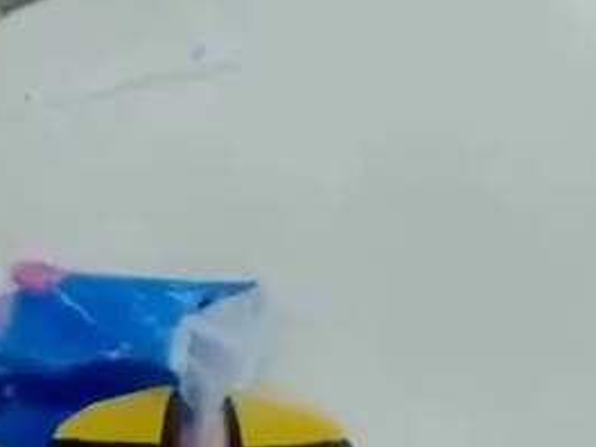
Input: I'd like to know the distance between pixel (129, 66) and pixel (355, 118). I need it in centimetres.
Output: 25.9 cm
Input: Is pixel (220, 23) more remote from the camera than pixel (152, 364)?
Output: Yes
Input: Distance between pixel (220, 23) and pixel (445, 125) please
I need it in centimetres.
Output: 28.7 cm
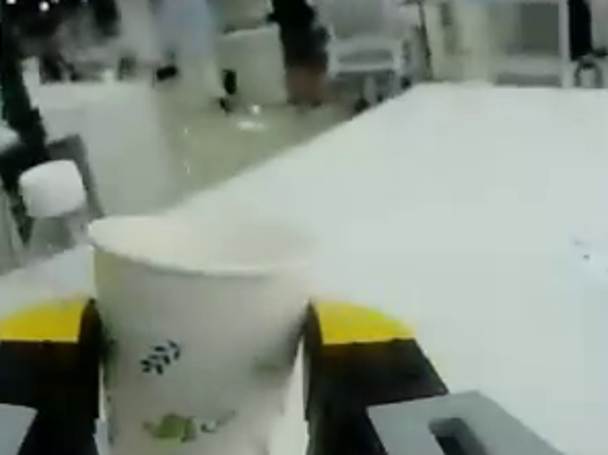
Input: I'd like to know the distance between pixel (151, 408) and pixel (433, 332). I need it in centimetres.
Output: 25.4 cm
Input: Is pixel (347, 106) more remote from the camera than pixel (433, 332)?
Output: Yes
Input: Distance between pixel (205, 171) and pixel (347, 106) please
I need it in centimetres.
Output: 118.0 cm
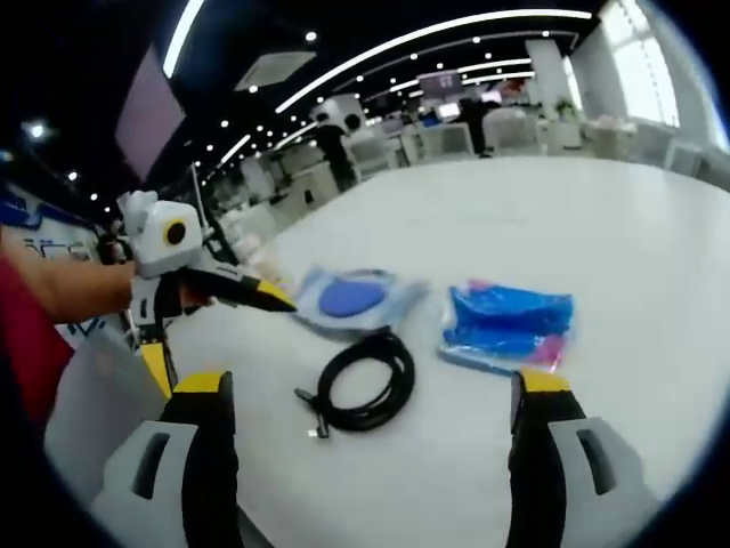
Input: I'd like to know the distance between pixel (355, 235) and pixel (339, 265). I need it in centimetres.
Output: 12.7 cm
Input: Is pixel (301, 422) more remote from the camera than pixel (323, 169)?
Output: No
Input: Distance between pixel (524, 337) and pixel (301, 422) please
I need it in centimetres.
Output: 22.6 cm
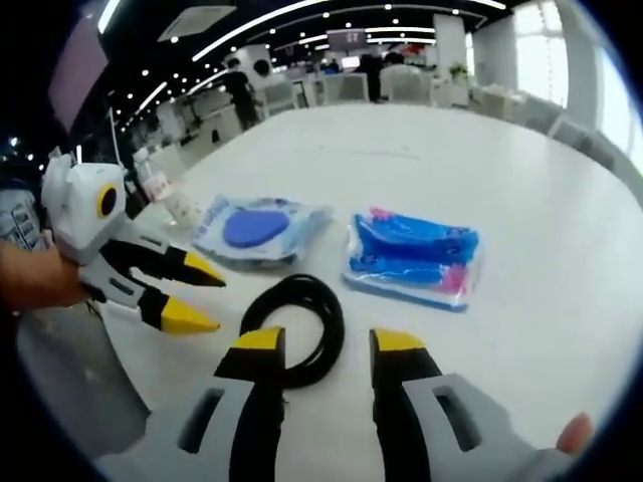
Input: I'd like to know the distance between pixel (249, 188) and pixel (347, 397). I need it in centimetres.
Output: 39.1 cm
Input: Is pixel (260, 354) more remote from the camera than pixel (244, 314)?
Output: No
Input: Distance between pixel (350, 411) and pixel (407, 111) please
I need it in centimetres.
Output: 89.2 cm
